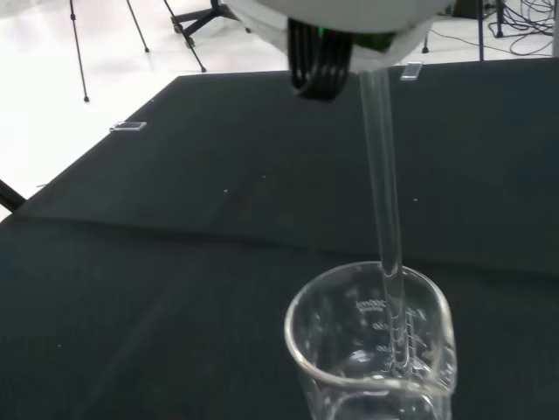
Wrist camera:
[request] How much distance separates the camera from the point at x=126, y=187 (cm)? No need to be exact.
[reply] 55
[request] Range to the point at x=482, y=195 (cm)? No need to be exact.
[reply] 42
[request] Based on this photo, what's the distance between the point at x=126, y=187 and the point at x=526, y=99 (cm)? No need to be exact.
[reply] 41
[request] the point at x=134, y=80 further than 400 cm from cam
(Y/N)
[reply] N
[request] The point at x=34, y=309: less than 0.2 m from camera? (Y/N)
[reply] N
